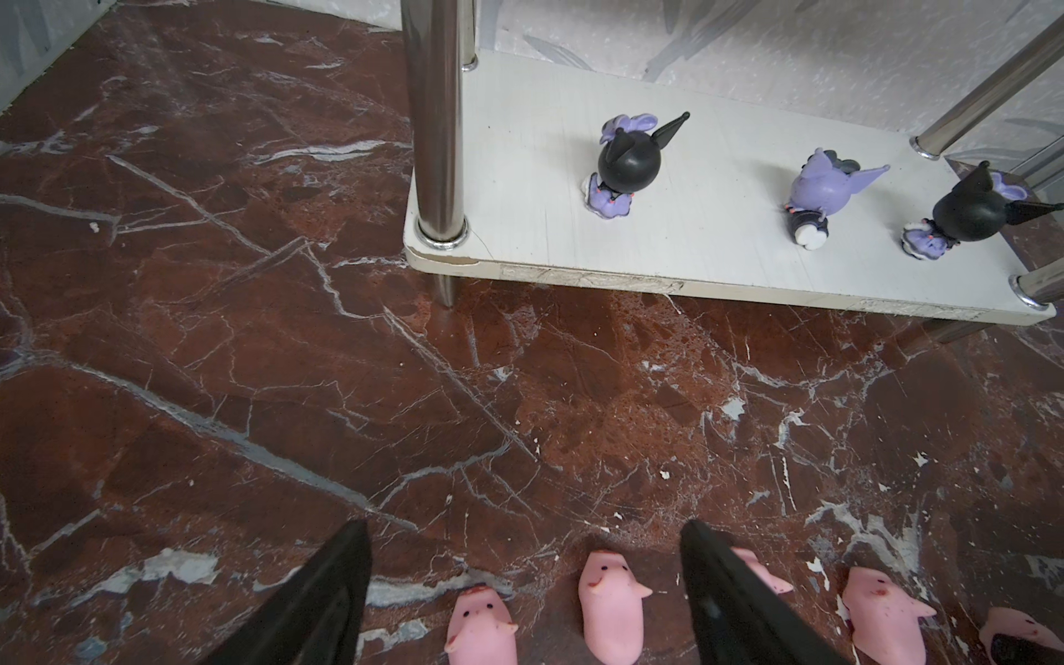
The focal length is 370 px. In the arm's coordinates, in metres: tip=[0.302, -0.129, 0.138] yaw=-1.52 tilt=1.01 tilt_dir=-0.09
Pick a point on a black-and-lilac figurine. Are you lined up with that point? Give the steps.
Black-and-lilac figurine: at (629, 160)
Spot straight below the gripper: (479, 551)
Offset right in the picture ≈ 0.062 m
Offset up in the picture ≈ 0.175 m
Picture right, in the arm's axes = (cos(yaw), sin(yaw)) = (cos(-1.52), sin(-1.52)) = (0.051, -0.999)
Picture up, in the arm's axes = (-sin(yaw), cos(yaw)) = (0.999, 0.051)
Move = offset right * picture right + offset up * picture up = 0.062 * (0.051, -0.999) + 0.175 * (0.999, 0.051) = (0.178, -0.053) m
New position = tip + move = (0.302, -0.129) + (0.178, -0.053) = (0.480, -0.182) m
Length of the move = sqrt(0.178^2 + (-0.053)^2) = 0.186 m
Lined up (within 0.02 m)? 0.186 >= 0.02, so no
